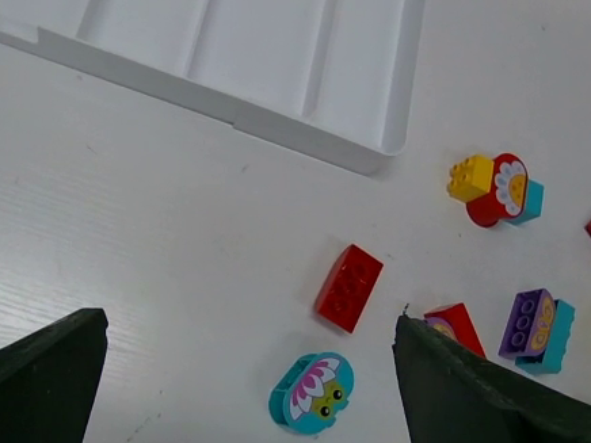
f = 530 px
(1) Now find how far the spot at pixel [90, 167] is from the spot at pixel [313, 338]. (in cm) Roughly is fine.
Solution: approximately 21 cm
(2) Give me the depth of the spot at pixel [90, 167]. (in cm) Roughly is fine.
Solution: approximately 38 cm
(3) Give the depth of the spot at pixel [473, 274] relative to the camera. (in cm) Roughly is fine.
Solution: approximately 48 cm
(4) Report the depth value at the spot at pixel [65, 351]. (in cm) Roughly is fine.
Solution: approximately 12 cm
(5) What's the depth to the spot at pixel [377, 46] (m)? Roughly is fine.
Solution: approximately 0.51 m
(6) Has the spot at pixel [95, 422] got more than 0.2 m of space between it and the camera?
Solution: yes
